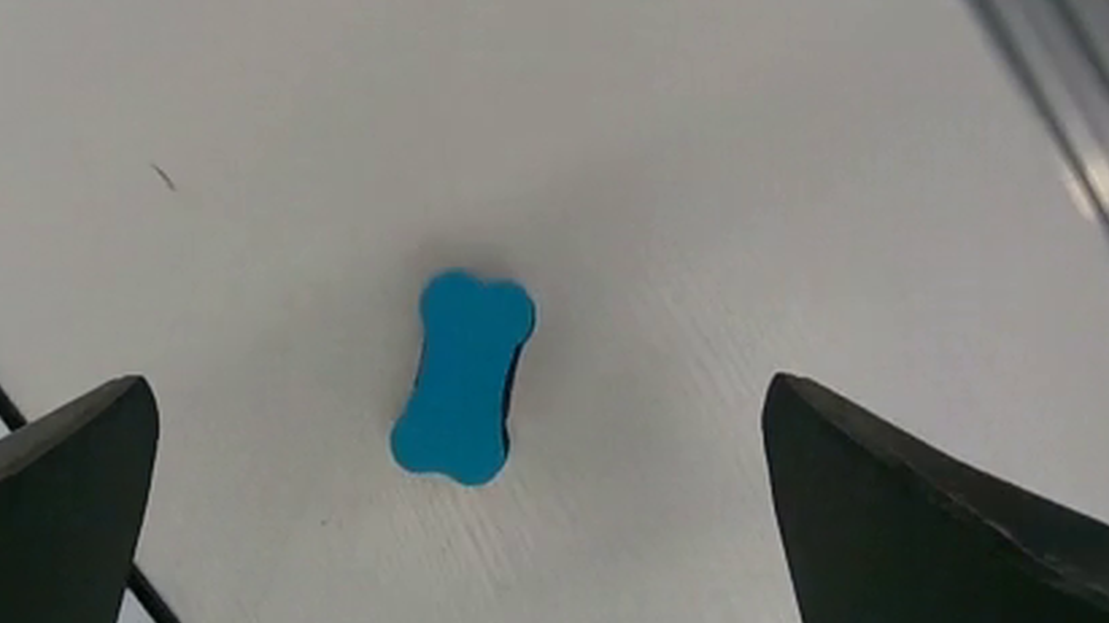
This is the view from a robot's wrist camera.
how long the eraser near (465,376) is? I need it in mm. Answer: approx. 70 mm
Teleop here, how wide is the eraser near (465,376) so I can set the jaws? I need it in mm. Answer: approx. 35 mm
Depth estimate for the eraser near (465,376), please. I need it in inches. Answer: approx. 14.4 in
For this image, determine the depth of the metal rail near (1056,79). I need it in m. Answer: approx. 0.376 m
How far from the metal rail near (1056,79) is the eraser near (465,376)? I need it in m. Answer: approx. 0.237 m
